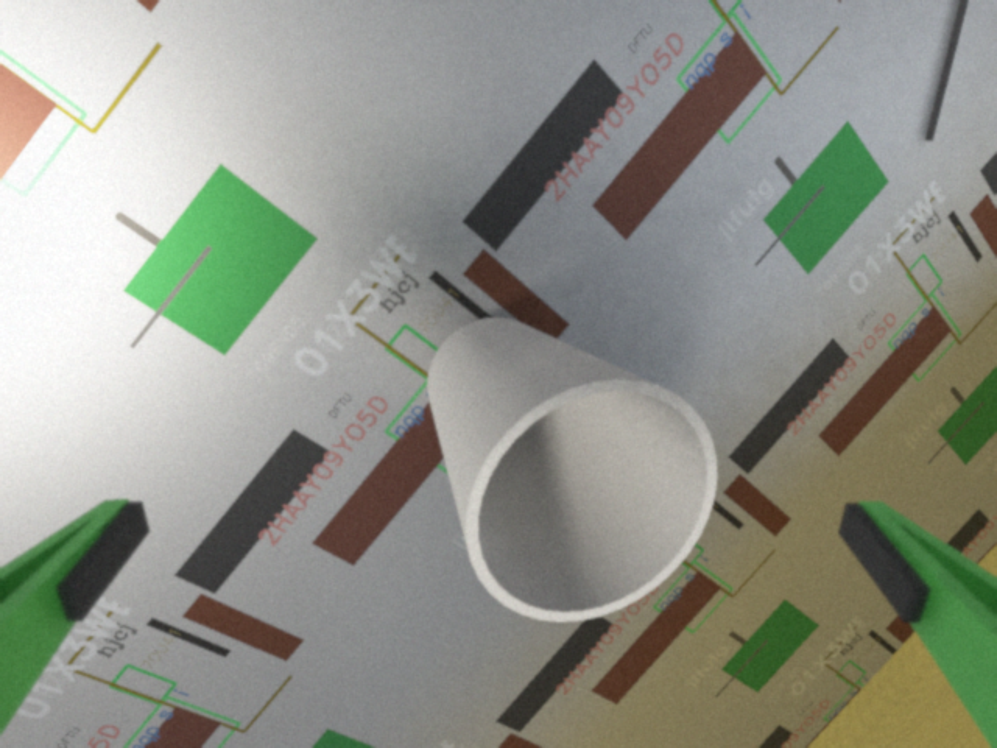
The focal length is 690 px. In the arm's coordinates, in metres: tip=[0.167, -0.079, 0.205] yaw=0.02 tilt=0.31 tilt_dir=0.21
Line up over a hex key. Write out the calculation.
Hex key: pixel (946, 69)
Spot straight below the gripper: (369, 293)
Offset right in the image: about 0.231 m
Offset up in the image: about 0.075 m
Image right, in the arm's axes = (cos(yaw), sin(yaw)) = (cos(0.02), sin(0.02)) = (1.000, 0.020)
Image up, in the arm's axes = (-sin(yaw), cos(yaw)) = (-0.020, 1.000)
Move = offset right * image right + offset up * image up = 0.231 * (1.000, 0.020) + 0.075 * (-0.020, 1.000) = (0.230, 0.080) m
Target = tip + move = (0.167, -0.079) + (0.230, 0.080) = (0.397, 0.001) m
Distance to move = sqrt(0.230^2 + 0.080^2) = 0.244 m
Already lined up (within 0.02 m)? 0.244 >= 0.02, so no
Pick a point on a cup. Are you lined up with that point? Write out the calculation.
Cup: pixel (569, 474)
Spot straight below the gripper: (369, 293)
Offset right in the image: about 0.059 m
Offset up in the image: about -0.057 m
Image right, in the arm's axes = (cos(yaw), sin(yaw)) = (cos(0.02), sin(0.02)) = (1.000, 0.020)
Image up, in the arm's axes = (-sin(yaw), cos(yaw)) = (-0.020, 1.000)
Move = offset right * image right + offset up * image up = 0.059 * (1.000, 0.020) + (-0.057) * (-0.020, 1.000) = (0.060, -0.056) m
Target = tip + move = (0.167, -0.079) + (0.060, -0.056) = (0.227, -0.135) m
Distance to move = sqrt(0.060^2 + (-0.056)^2) = 0.082 m
Lined up (within 0.02 m)? 0.082 >= 0.02, so no
